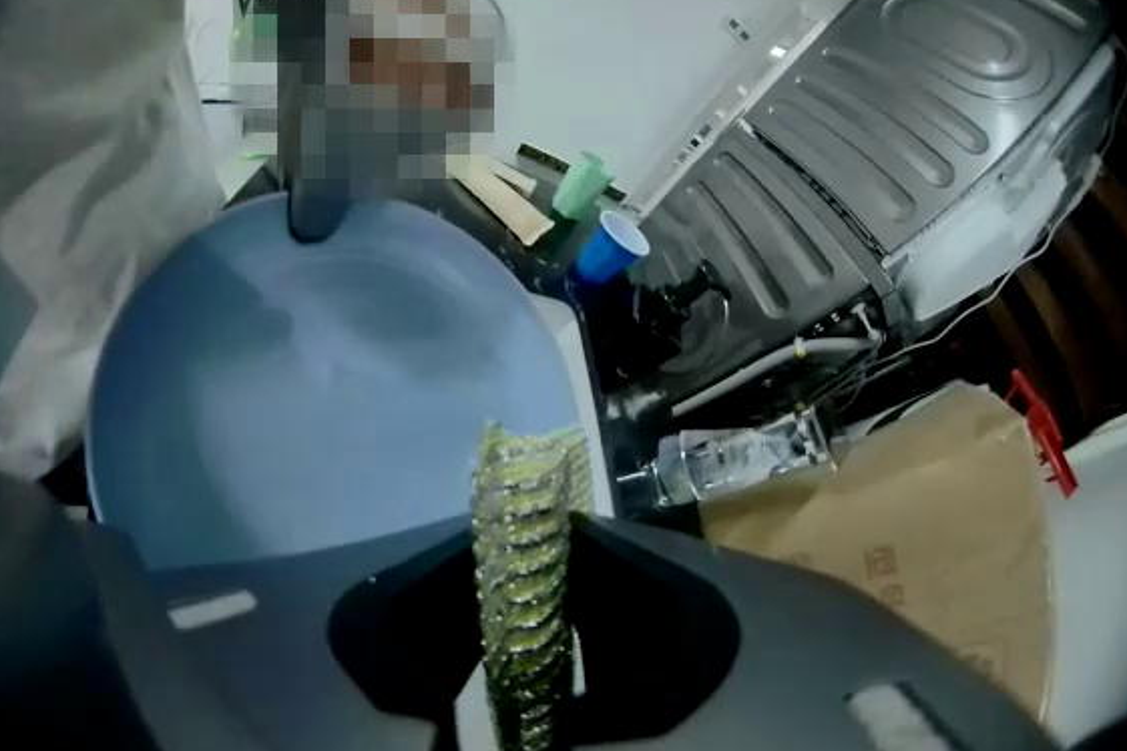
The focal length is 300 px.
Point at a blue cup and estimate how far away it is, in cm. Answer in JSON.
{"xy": [619, 243], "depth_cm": 32.3}
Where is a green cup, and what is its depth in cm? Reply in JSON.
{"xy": [587, 177], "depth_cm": 38.6}
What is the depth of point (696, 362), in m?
0.592
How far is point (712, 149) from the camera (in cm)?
57.7
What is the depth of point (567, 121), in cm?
160.0
